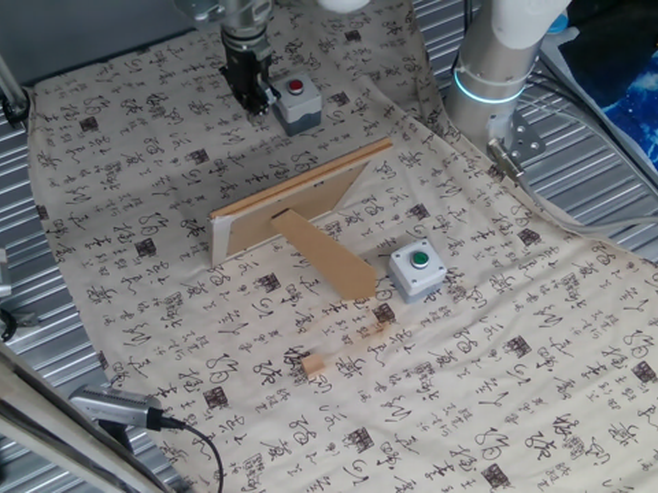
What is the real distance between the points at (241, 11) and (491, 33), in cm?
37.8
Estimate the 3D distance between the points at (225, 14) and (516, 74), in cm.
47.3
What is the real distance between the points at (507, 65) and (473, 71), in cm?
6.0
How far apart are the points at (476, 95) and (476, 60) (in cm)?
7.0
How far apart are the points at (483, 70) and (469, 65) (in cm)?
2.7
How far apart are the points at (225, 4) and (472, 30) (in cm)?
39.2
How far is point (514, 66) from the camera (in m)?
1.01
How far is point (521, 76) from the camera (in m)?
1.04
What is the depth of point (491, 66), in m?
1.01
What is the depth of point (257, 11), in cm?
90.9
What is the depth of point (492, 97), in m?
1.07
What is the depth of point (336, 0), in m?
0.80
